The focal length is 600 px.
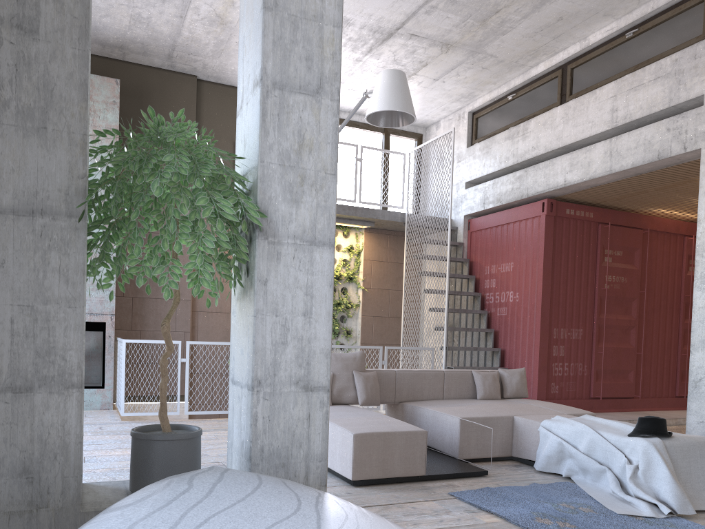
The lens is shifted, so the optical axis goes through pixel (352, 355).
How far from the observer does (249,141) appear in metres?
3.03

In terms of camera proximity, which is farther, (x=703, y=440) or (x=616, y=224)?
(x=616, y=224)

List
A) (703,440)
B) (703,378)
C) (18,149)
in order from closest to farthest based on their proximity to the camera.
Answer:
(18,149) < (703,440) < (703,378)

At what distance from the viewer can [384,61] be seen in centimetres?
874

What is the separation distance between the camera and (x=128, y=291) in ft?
30.1

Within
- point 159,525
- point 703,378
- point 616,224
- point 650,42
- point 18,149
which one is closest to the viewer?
point 159,525

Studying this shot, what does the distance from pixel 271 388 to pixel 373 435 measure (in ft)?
6.02

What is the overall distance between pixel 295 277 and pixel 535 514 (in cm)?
229

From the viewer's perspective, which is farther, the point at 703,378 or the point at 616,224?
the point at 616,224

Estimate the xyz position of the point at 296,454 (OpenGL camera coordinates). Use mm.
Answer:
(-280, -495, -3008)

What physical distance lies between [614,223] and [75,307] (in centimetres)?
858

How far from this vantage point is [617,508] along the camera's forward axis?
13.7ft

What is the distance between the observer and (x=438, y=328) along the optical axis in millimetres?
9279

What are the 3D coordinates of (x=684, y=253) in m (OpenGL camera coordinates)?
(5.42, 1.66, -9.86)

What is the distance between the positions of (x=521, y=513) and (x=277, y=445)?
191 cm

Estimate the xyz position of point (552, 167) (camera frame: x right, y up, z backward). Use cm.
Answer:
(277, 260, -837)

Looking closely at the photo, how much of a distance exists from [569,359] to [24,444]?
793 centimetres

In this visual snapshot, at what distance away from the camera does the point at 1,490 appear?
97.9 inches

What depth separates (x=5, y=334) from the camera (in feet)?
8.09

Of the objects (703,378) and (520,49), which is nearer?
(703,378)

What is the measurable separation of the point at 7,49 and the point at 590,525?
3923 millimetres

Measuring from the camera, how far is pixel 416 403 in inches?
253

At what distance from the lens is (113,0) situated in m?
7.35
